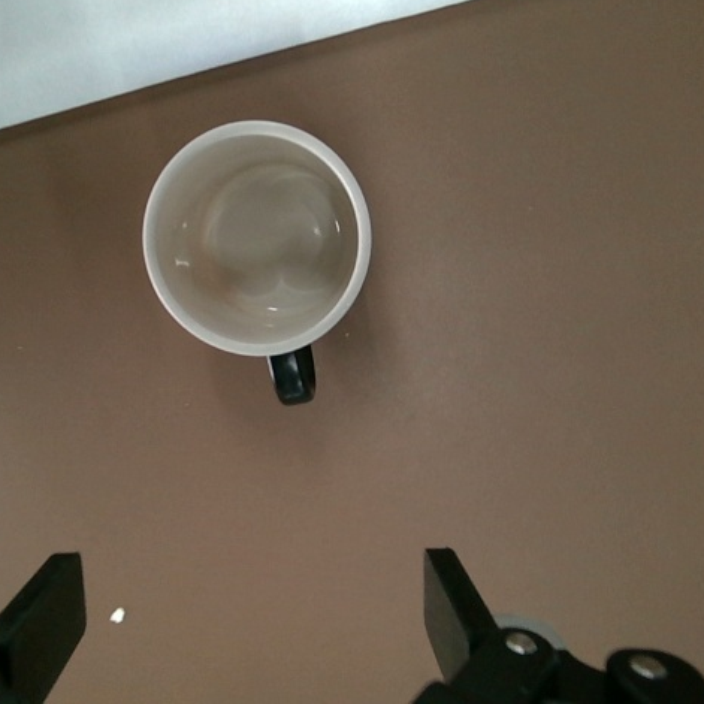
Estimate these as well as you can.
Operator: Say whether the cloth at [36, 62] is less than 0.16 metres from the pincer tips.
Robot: no
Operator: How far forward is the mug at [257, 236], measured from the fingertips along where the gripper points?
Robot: 173 millimetres
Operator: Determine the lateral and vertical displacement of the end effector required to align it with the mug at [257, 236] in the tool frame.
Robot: 8 millimetres left, 102 millimetres up
